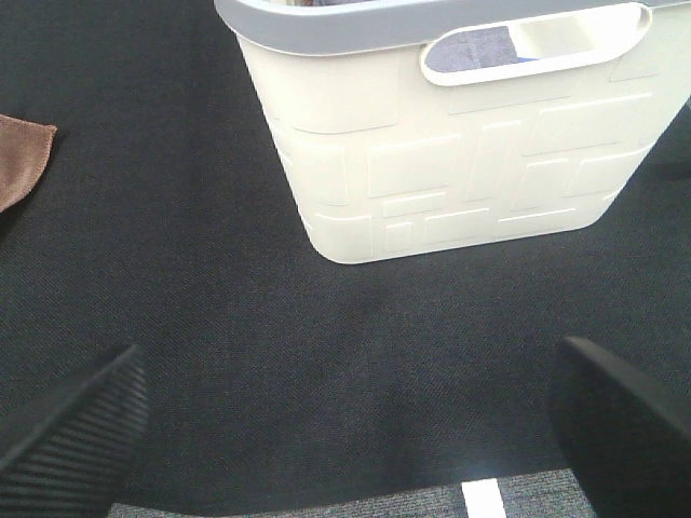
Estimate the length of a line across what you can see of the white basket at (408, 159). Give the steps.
Physical span ≈ 21.1 cm
Edges: (278, 151), (672, 118)
Apparent span = √((672 − 278)² + (151 − 118)²) = 395 px
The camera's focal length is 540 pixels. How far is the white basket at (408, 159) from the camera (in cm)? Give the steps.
Distance from the camera = focal length × physical span ÷ apparent span = 540 × 21.1 ÷ 395 = 28.8 cm
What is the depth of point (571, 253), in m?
0.394
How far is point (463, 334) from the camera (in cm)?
36.1
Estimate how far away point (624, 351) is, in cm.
35.3
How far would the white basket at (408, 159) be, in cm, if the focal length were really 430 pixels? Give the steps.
Distance from the camera = focal length × physical span ÷ apparent span = 430 × 21.1 ÷ 395 = 23.0 cm
